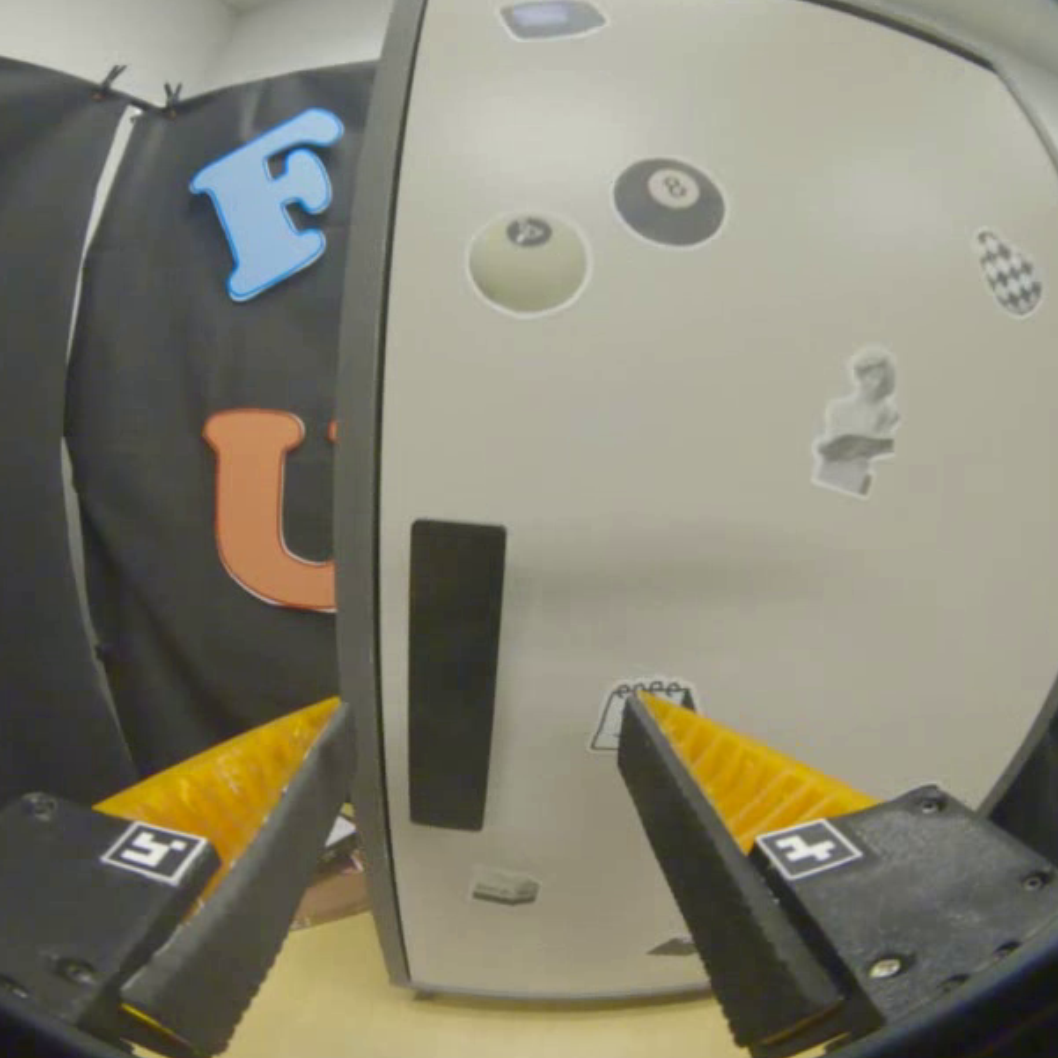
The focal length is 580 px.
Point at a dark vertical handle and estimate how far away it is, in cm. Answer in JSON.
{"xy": [453, 546], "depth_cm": 20.9}
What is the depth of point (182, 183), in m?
0.75
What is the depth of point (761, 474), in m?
0.19
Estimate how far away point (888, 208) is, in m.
0.17
